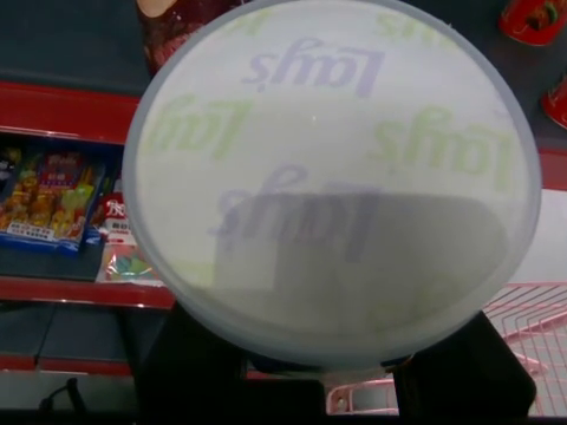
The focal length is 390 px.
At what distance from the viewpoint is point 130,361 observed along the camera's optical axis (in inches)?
37.71

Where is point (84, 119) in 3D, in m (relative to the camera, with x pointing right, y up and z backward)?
(-0.165, 0.077, -0.320)

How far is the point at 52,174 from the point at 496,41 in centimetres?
73.4

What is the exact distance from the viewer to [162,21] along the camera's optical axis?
0.844ft

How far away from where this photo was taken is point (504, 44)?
0.455 metres

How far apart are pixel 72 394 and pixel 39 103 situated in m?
0.910

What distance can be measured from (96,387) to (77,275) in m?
0.503

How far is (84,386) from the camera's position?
990mm

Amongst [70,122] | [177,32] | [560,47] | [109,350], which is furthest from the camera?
[109,350]

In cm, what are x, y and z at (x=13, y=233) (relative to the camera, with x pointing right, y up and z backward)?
(-45.6, -3.5, -65.0)

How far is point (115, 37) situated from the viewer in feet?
1.159

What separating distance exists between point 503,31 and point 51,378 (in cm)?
118.7

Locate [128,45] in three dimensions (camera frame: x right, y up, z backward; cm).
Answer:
(-14.0, 15.1, -34.9)

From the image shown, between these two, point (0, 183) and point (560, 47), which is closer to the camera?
point (560, 47)

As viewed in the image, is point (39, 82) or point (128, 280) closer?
point (39, 82)

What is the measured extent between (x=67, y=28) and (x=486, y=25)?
46.4cm

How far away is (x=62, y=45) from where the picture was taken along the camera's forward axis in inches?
13.25

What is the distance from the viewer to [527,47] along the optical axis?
1.501ft

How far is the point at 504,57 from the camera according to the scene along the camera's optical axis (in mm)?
440

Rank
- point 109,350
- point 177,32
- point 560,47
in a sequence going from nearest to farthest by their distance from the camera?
point 177,32
point 560,47
point 109,350

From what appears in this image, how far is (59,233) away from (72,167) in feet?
0.454

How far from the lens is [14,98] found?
311 mm

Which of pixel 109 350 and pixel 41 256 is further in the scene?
pixel 109 350
